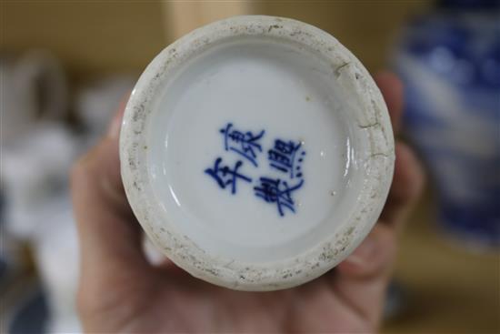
Q1. Do you know how wide the porcelain vessel located at 256,152 is? Round it. Reply in plain English.
A1. Looks like 8 cm.

Q2. Give me the depth of the porcelain vessel located at 256,152. Round it. Reply in plain English.
A2. Approximately 23 cm.

